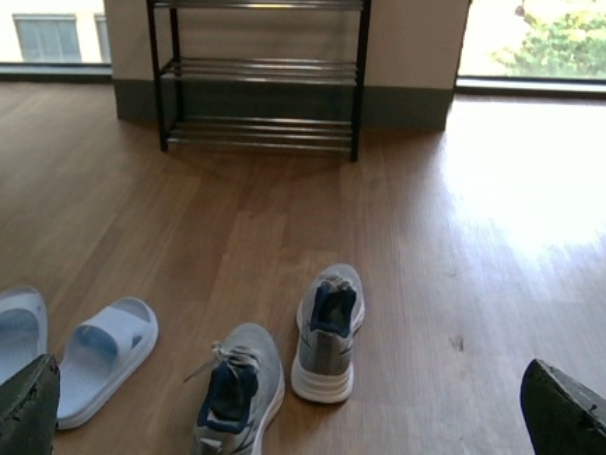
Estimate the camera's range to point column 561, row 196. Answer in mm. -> 1313 mm
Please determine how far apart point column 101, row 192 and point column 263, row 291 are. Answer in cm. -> 52.5 cm
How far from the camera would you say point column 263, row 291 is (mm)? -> 951 mm
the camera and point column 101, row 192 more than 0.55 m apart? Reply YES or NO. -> YES
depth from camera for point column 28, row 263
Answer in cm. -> 98.8 cm
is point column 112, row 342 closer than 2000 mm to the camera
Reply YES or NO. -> YES
